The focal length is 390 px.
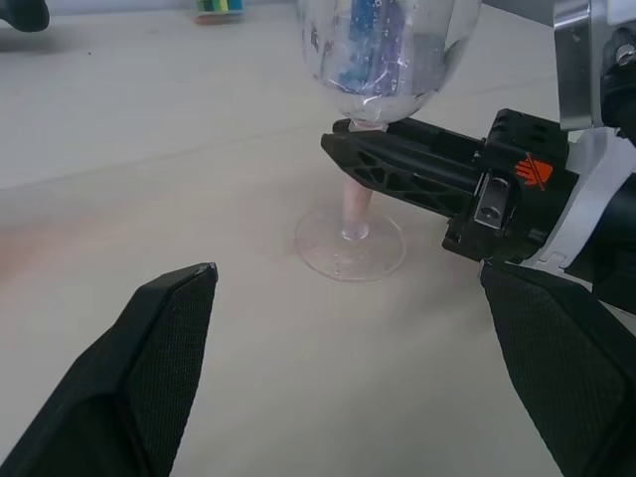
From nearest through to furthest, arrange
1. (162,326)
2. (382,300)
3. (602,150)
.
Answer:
(162,326) < (602,150) < (382,300)

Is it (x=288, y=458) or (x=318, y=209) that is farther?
(x=318, y=209)

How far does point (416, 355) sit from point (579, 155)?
0.108m

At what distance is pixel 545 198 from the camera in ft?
0.480

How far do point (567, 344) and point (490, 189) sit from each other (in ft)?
0.319

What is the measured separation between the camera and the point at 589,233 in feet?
0.467

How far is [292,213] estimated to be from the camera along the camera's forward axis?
250 mm

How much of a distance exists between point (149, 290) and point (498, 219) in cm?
12.7

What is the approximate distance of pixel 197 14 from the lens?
500 mm

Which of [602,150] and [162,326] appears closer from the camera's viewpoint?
[162,326]

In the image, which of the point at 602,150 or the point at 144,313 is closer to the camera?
the point at 144,313

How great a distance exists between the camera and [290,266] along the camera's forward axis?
21.8cm

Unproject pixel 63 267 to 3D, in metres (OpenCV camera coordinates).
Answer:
(-0.134, 0.015, 0.204)

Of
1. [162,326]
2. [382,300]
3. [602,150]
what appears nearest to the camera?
[162,326]

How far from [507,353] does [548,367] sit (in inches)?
0.63

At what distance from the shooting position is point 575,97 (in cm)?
13.0

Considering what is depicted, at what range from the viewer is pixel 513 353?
8.6 centimetres

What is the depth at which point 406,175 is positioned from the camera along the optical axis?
16.7 cm

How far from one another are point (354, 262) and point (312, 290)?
32mm

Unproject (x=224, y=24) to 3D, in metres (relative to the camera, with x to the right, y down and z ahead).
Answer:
(-0.125, -0.288, 0.516)

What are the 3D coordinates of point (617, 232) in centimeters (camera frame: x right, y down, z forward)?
(10.8, -0.3, 14.0)

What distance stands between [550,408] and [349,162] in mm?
132

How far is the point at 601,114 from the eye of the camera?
128 mm
